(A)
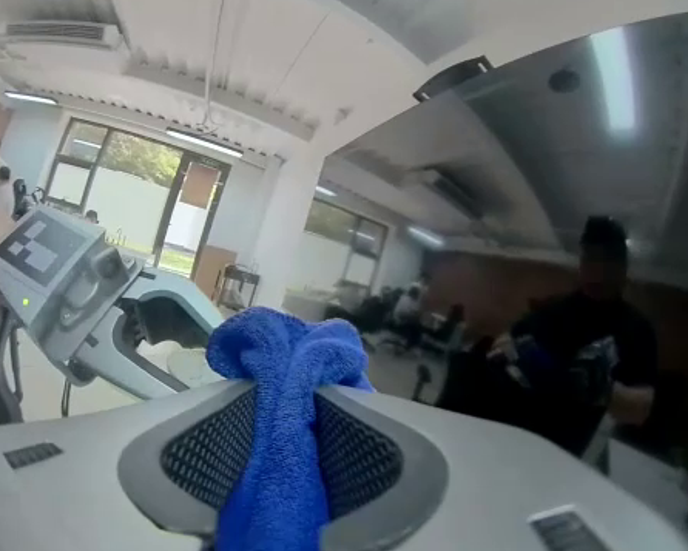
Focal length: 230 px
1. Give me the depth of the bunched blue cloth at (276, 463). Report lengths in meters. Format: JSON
{"value_m": 0.09}
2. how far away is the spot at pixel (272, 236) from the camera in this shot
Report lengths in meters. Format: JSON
{"value_m": 2.98}
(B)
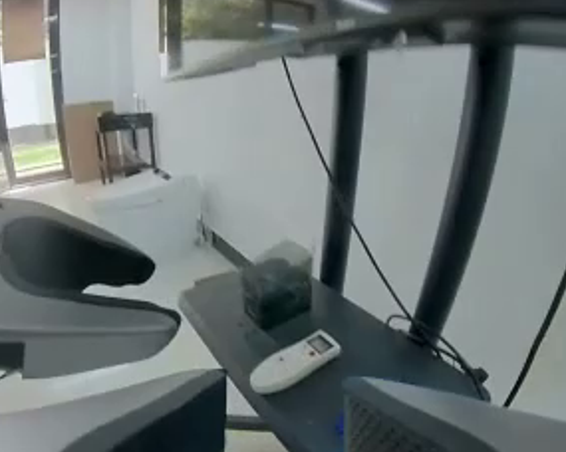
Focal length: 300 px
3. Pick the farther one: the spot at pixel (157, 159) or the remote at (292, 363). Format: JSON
{"value": "spot at pixel (157, 159)"}
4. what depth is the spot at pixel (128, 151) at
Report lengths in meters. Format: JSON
{"value_m": 3.15}
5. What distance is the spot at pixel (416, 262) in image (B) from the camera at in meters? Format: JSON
{"value_m": 0.84}
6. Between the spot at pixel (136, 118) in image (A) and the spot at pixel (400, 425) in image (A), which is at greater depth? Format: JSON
{"value": "spot at pixel (136, 118) in image (A)"}
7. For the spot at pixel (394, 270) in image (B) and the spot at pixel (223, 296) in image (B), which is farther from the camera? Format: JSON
{"value": "spot at pixel (394, 270) in image (B)"}
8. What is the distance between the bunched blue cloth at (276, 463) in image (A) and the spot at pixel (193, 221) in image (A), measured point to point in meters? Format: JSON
{"value_m": 4.39}
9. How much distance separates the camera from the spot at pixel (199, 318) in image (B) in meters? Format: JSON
{"value_m": 0.47}
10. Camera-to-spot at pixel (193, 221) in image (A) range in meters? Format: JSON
{"value_m": 3.47}
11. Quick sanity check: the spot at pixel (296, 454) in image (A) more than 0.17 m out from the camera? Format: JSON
{"value": false}
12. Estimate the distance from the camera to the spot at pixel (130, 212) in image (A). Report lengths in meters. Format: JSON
{"value_m": 2.78}
